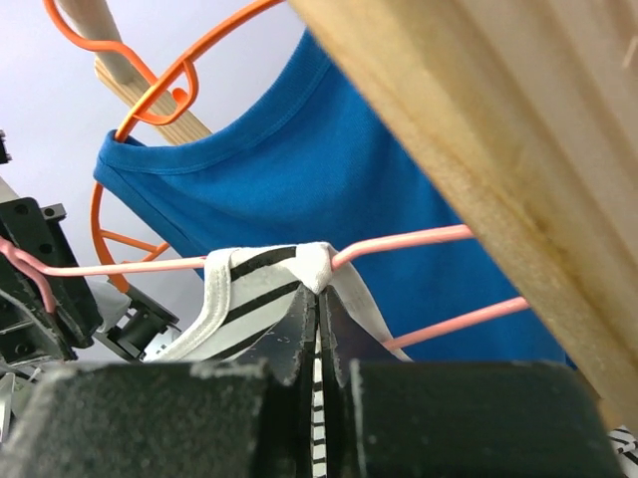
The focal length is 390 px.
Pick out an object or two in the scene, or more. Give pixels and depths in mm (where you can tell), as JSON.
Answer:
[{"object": "pink hanger", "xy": [419, 238]}, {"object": "black-and-white striped garment", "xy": [249, 279], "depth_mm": 154}]

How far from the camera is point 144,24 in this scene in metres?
0.686

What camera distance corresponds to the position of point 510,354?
349 mm

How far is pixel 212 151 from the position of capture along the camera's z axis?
10.98 inches

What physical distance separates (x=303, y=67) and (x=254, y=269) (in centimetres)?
14.8

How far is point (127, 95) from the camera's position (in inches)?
18.14

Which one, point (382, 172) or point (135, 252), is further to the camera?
point (135, 252)

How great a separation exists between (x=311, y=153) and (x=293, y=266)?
0.477 ft

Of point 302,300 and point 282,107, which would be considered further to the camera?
point 282,107

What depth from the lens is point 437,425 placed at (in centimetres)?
3.1

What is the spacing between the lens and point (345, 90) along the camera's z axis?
25.1cm

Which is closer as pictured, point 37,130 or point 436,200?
point 436,200

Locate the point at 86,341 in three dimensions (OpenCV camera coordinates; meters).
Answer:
(-0.131, 0.054, 0.213)

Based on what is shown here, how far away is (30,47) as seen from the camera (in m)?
0.630

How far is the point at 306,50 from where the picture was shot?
234 mm

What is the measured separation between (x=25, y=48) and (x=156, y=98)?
21.60 inches

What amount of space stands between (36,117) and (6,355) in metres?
0.581

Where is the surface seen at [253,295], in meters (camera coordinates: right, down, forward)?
(-0.028, 0.021, 0.158)
